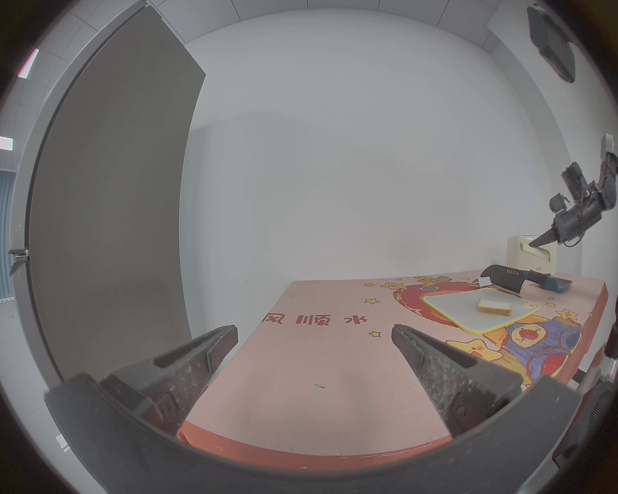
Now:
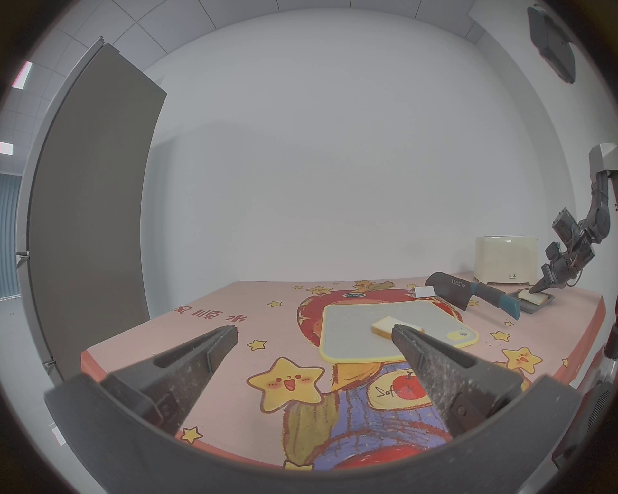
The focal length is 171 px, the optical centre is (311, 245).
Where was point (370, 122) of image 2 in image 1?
[419, 128]
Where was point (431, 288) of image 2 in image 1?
[487, 278]
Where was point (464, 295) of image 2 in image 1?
[518, 281]
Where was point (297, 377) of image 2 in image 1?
[474, 348]
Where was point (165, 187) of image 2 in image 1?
[200, 179]
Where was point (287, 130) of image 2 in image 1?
[344, 127]
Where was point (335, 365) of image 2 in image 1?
[483, 334]
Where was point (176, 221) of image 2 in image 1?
[217, 217]
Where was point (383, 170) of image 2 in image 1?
[433, 174]
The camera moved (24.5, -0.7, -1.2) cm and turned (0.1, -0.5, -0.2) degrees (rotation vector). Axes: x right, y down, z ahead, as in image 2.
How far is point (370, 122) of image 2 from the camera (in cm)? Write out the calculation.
Same point in image 1: (419, 128)
Lens distortion: too large to triangulate
Depth ~ 61.9 cm
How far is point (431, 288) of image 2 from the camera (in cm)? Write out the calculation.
Same point in image 1: (487, 278)
Lens distortion: too large to triangulate
Depth ~ 39.3 cm
